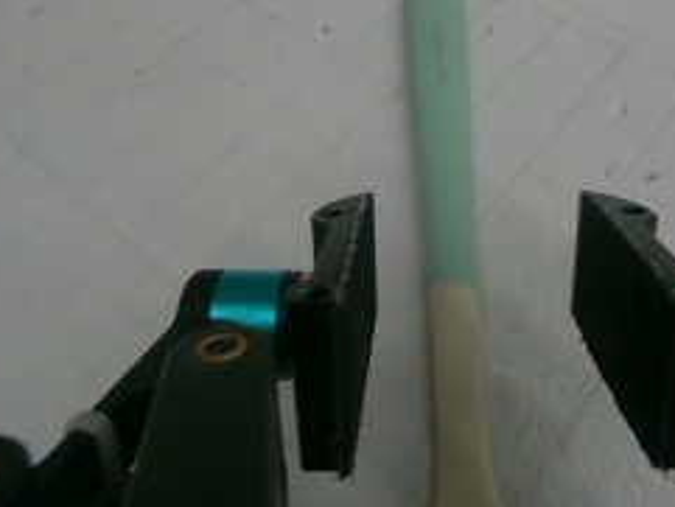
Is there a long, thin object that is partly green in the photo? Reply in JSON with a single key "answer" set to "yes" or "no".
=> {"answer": "yes"}
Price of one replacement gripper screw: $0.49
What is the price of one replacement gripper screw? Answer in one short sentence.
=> One replacement gripper screw costs $0.49.
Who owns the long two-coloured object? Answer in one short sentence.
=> I can't tell from the photo who owns it.
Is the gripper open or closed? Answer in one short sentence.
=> The gripper is open.
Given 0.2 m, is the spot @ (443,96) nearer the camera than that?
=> Yes
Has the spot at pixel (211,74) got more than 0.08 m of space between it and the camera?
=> Yes
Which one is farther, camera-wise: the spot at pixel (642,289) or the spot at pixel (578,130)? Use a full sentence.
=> Seen from the camera, of the spot at pixel (642,289) and the spot at pixel (578,130) the further one is the spot at pixel (578,130).
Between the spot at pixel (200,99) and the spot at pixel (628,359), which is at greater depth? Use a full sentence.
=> Ranking the spot at pixel (200,99) and the spot at pixel (628,359) by depth, the farther comes out as the spot at pixel (200,99).
